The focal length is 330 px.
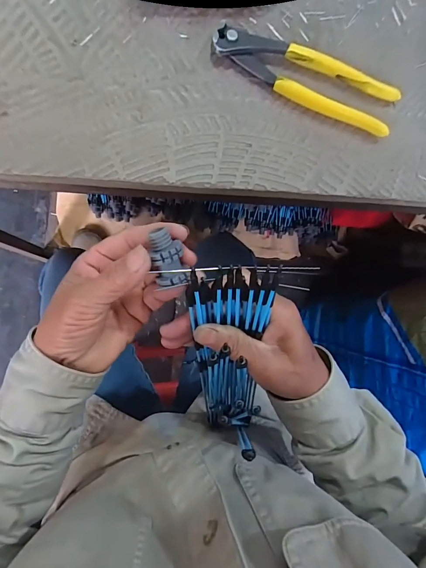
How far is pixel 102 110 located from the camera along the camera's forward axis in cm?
27.2

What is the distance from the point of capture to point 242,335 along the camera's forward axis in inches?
9.30

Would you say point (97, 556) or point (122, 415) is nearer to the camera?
point (97, 556)

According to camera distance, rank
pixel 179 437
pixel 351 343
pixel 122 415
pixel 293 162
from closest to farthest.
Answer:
1. pixel 293 162
2. pixel 179 437
3. pixel 122 415
4. pixel 351 343

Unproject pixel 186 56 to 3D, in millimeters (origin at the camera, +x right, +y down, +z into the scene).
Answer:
(-23, -196, 284)

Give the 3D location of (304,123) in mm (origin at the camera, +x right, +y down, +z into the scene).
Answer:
(80, -140, 288)

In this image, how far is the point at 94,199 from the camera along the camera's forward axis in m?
0.751

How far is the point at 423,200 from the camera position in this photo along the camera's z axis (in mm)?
289

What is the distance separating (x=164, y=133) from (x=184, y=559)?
300 millimetres

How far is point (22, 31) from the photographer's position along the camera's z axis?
0.272 m

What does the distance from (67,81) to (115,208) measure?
428mm

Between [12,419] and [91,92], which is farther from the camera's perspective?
[91,92]

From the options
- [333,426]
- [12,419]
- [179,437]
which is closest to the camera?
[12,419]

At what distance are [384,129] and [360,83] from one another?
4.5cm

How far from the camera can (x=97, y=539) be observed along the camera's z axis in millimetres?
206

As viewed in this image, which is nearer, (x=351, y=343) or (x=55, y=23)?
(x=55, y=23)

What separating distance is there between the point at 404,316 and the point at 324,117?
416 millimetres

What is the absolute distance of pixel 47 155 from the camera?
266mm

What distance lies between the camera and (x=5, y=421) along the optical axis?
227 millimetres

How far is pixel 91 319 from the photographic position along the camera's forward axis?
21.3 centimetres

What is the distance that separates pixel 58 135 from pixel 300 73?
214 millimetres

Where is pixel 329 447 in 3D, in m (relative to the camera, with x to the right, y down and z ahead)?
(0.095, 0.132, 0.268)

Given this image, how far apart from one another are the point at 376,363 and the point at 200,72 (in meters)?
0.594
